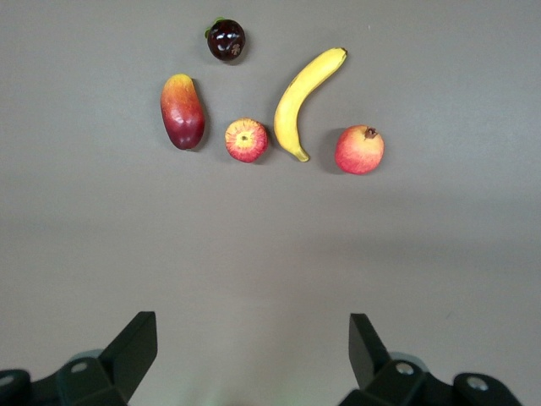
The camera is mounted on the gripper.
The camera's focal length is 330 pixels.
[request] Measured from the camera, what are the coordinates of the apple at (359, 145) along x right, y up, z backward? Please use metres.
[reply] 0.132, 0.093, -0.502
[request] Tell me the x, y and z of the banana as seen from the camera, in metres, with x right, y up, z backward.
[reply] 0.069, 0.214, -0.520
